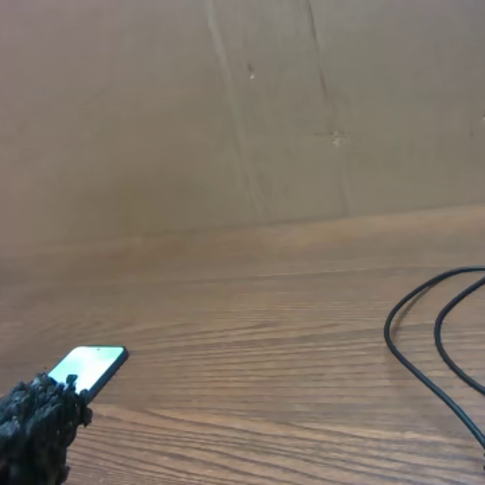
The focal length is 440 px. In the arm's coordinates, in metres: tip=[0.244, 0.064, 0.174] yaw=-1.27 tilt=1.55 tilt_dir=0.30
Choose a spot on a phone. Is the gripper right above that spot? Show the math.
Phone: pixel (90, 363)
Going straight down, the gripper lands: below the picture
Gap right in the picture ≈ -0.252 m
Gap up in the picture ≈ 0.278 m
Picture right, in the arm's axes = (cos(yaw), sin(yaw)) = (cos(-1.27), sin(-1.27)) = (0.296, -0.955)
Picture up, in the arm's axes = (-sin(yaw), cos(yaw)) = (0.955, 0.296)
Move = gap right × picture right + gap up × picture up = -0.252 × (0.296, -0.955) + 0.278 × (0.955, 0.296) = (0.191, 0.323) m
Target = tip + move = (0.244, 0.064) + (0.191, 0.323) = (0.435, 0.387) m
Distance to move = √(0.191² + 0.323²) = 0.375 m
Lined up (within 0.02 m)? 0.375 ≥ 0.02, so no
